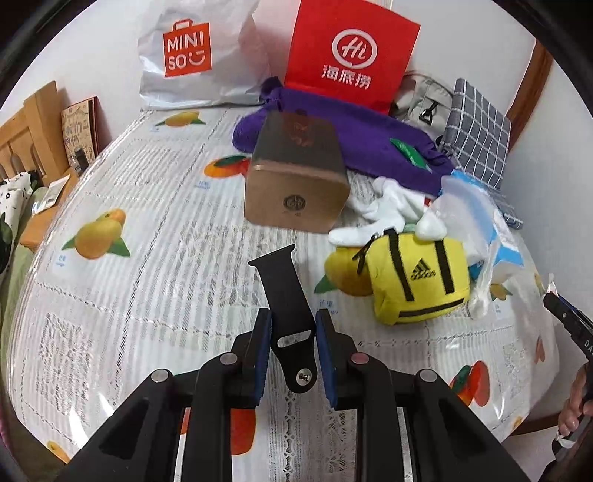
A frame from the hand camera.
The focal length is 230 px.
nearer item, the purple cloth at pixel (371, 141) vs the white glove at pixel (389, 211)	the white glove
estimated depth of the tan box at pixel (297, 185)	16.6 centimetres
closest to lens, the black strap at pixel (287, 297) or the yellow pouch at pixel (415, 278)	the black strap
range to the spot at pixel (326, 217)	19.3 centimetres
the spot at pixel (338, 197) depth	17.4 centimetres
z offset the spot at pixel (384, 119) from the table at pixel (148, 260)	22.0 centimetres
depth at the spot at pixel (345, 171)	17.3 centimetres
